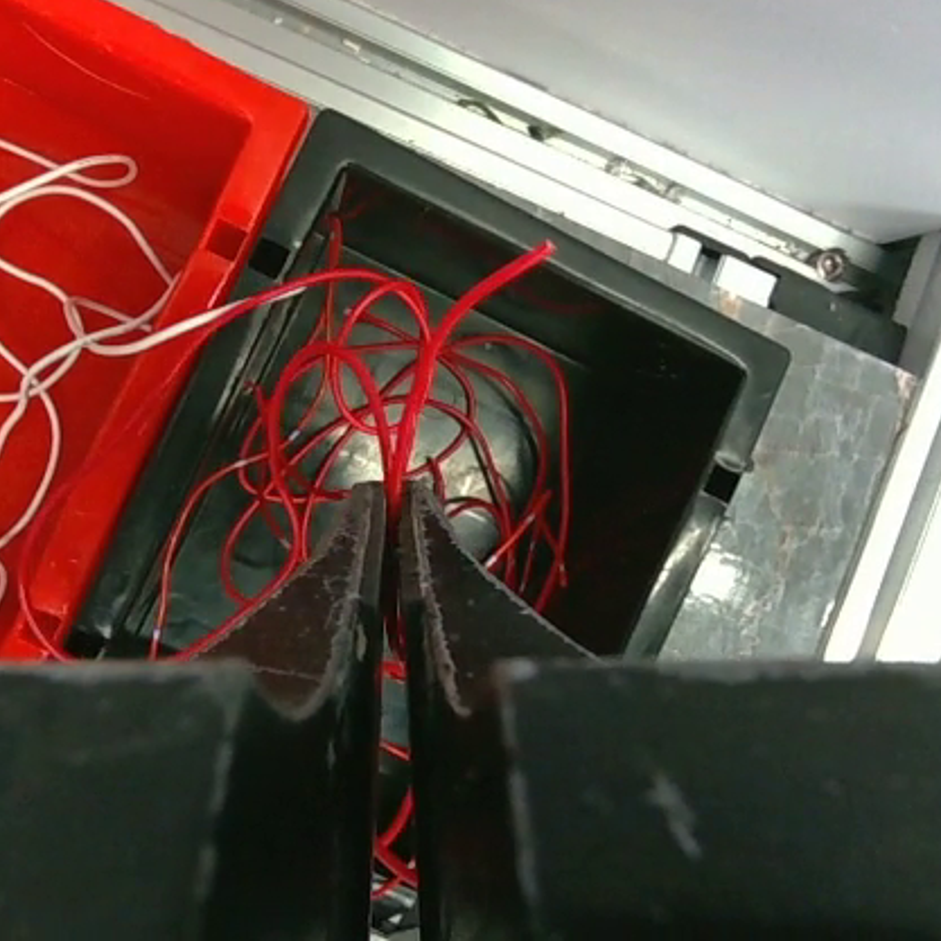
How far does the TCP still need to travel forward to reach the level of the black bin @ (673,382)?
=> 66 millimetres in the pointing direction.
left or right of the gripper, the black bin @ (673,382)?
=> Right for the black bin @ (673,382).
